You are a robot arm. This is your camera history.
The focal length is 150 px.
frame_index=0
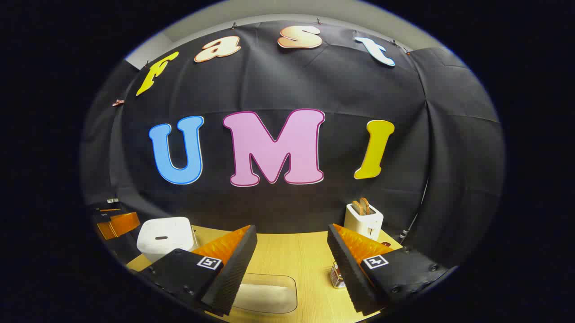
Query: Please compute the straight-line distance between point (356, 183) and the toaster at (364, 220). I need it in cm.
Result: 19.9 cm
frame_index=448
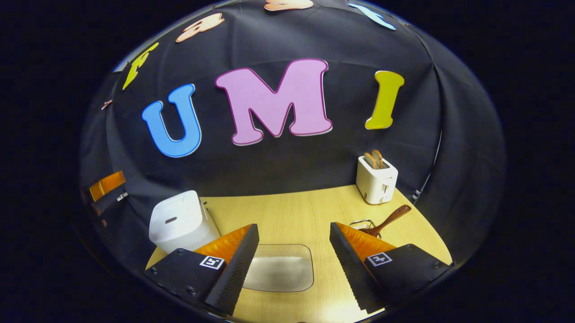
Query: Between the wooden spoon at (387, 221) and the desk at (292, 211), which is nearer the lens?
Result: the wooden spoon
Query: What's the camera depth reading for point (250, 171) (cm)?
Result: 59.6 cm
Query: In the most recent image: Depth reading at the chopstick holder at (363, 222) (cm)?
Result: 45.6 cm
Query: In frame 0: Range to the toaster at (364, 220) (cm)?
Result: 48.6 cm
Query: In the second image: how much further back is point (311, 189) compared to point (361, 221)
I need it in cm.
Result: 23.5 cm
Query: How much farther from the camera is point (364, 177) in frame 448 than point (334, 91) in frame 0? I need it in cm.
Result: 11.3 cm
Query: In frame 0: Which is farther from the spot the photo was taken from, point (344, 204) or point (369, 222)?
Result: point (344, 204)
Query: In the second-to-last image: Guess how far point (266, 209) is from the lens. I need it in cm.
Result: 59.4 cm
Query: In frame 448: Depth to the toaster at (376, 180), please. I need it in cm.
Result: 48.1 cm
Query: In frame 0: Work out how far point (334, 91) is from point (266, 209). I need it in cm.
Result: 62.2 cm
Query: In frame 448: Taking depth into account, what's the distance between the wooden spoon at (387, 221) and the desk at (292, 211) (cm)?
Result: 40.2 cm
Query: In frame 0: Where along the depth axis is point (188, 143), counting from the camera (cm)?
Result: 46.5 cm
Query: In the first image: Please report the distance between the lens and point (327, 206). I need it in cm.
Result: 62.2 cm
